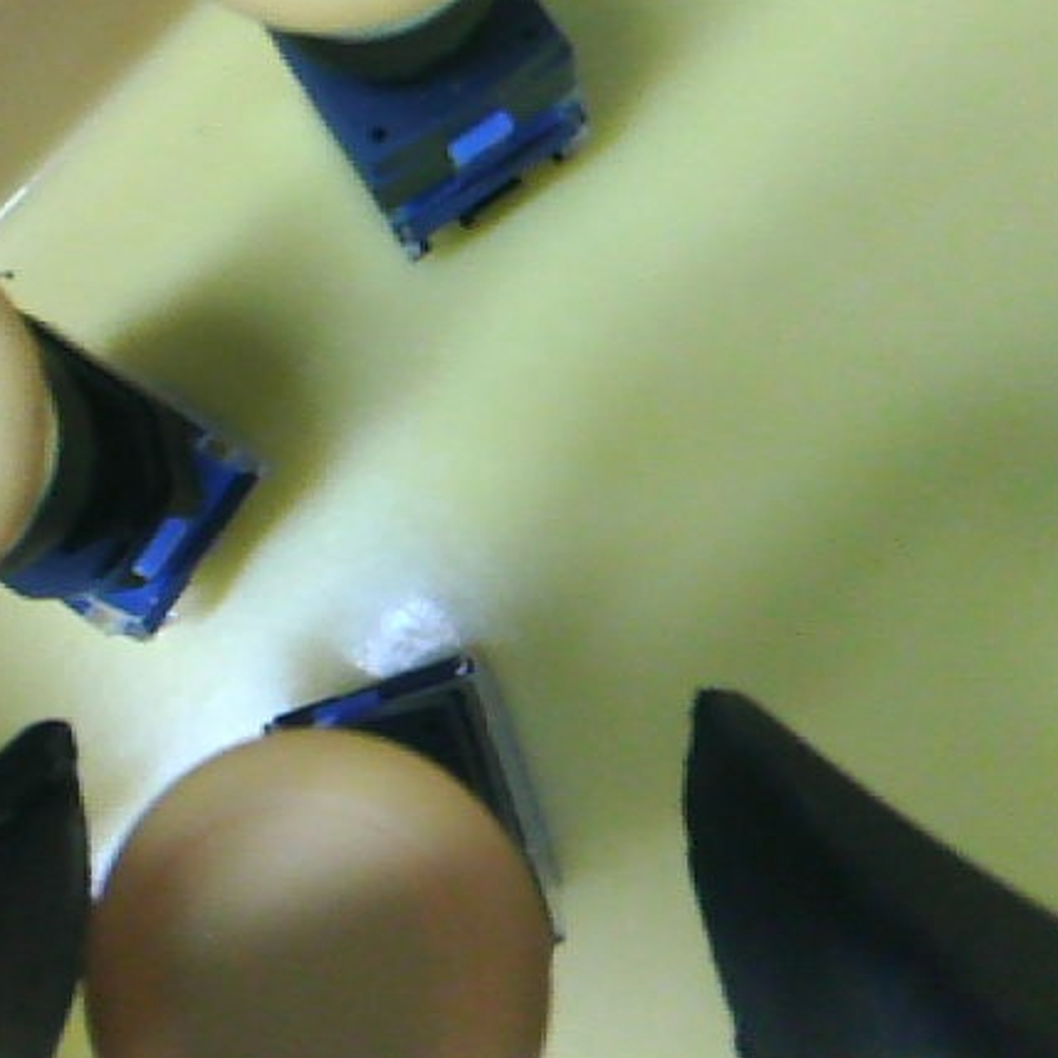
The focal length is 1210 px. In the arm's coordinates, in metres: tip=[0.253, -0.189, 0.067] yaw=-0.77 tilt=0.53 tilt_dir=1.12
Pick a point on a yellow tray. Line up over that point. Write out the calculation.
Yellow tray: pixel (779, 406)
Where the gripper would land: (404, 805)
Error right in the image: about 0.043 m
Error up in the image: about 0.047 m
Image right, in the arm's axes = (cos(yaw), sin(yaw)) = (cos(-0.77), sin(-0.77)) = (0.718, -0.696)
Image up, in the arm's axes = (-sin(yaw), cos(yaw)) = (0.696, 0.718)
Move = error right * image right + error up * image up = 0.043 * (0.718, -0.696) + 0.047 * (0.696, 0.718) = (0.064, 0.004) m
Target = tip + move = (0.253, -0.189) + (0.064, 0.004) = (0.317, -0.185) m
Length of the move = sqrt(0.064^2 + 0.004^2) = 0.064 m
Lined up before moving (within 0.02 m)? 0.064 >= 0.02, so no
